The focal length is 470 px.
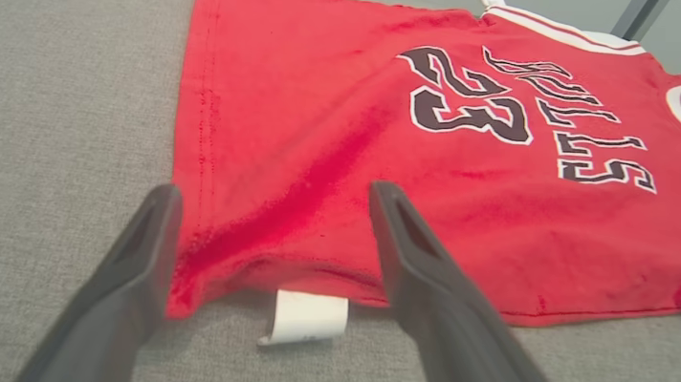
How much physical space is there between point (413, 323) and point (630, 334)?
7.16 inches

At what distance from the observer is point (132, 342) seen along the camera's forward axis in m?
0.075

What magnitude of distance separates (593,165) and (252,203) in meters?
0.209

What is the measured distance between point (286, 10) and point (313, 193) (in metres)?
0.205

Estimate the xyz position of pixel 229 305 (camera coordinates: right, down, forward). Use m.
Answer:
(-0.042, 0.043, 0.175)

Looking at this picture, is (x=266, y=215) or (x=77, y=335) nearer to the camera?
(x=77, y=335)

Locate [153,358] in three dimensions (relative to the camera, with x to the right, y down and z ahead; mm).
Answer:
(-64, 57, 157)

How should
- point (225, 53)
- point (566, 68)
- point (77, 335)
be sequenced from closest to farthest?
1. point (77, 335)
2. point (225, 53)
3. point (566, 68)

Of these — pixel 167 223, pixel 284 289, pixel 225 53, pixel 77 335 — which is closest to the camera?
pixel 77 335

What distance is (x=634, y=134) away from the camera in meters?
0.328

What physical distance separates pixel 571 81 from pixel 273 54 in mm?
228

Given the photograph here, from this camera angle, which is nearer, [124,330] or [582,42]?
[124,330]

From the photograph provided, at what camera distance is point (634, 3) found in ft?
2.703

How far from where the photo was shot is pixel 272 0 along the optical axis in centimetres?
36.0

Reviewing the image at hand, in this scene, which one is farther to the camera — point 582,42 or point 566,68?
point 582,42

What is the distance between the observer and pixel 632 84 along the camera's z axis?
1.306 ft

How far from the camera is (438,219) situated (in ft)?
0.721

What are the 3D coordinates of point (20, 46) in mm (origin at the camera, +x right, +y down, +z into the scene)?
(-181, -82, 241)

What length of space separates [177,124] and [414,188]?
0.395 feet

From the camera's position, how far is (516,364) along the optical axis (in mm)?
67

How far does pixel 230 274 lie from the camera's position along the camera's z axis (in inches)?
6.23

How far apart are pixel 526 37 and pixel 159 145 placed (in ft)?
1.095

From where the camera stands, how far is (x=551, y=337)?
208 millimetres
